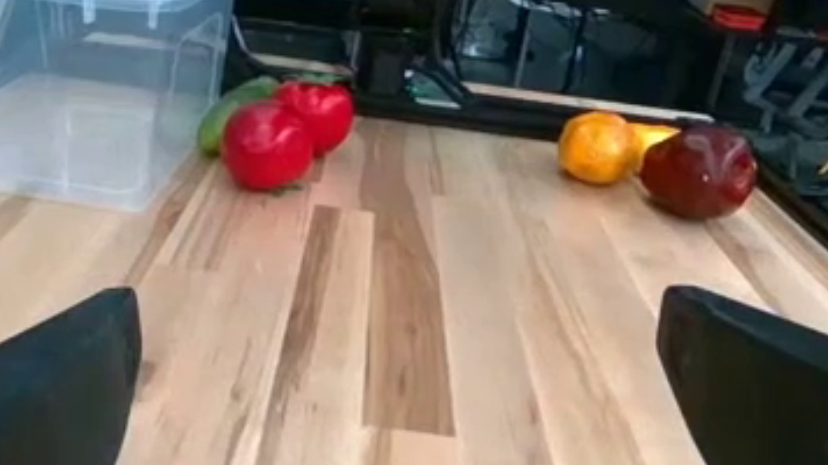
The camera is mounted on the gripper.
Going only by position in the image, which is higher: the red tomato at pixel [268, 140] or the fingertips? the red tomato at pixel [268, 140]
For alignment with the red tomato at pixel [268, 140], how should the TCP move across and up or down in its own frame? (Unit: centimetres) left 6.4 cm, down 10.0 cm
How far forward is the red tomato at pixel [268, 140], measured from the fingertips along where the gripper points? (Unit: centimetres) 42.1 cm
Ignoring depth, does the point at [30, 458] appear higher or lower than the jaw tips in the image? lower
